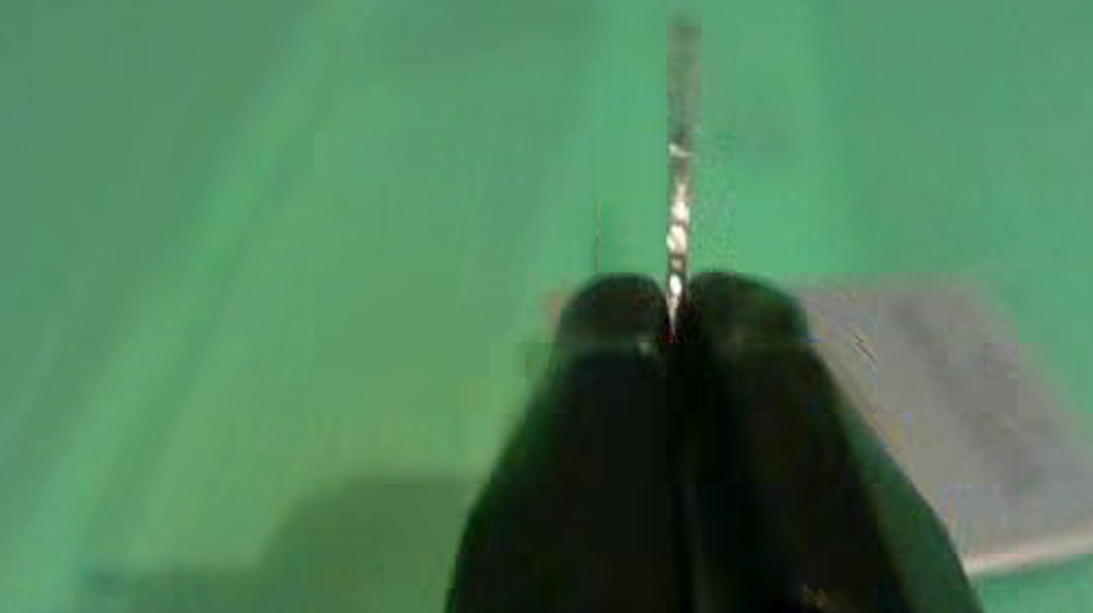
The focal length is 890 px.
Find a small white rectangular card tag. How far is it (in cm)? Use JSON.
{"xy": [981, 425], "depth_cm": 14.8}
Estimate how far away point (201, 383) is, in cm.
16.0
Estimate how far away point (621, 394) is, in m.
0.073
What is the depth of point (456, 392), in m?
0.157
